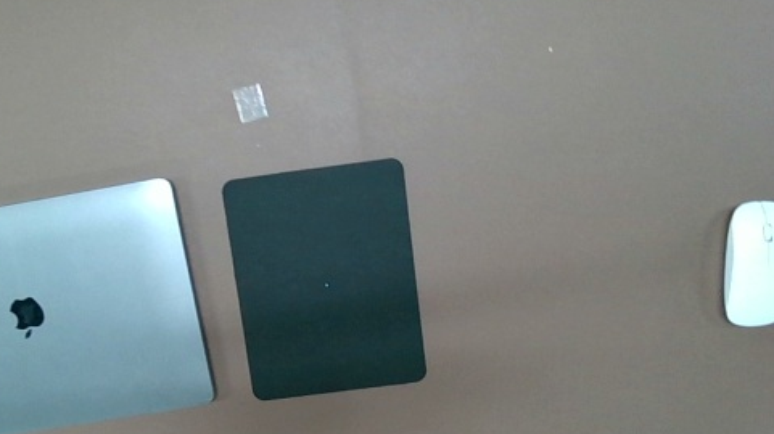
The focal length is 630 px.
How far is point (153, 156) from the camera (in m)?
0.558
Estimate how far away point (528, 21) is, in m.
0.537
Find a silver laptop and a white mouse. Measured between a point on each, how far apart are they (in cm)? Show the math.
Silver laptop: at (44, 314), depth: about 56.8 cm
White mouse: at (763, 243), depth: about 54.7 cm
Gap across the image: about 64.7 cm
Depth gap = 56.8 - 54.7 = 2.1 cm
Total distance = sqrt(gap across the image^2 + depth gap^2) = sqrt(64.7^2 + 2.1^2) = 64.7 cm
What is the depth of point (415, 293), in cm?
57.0
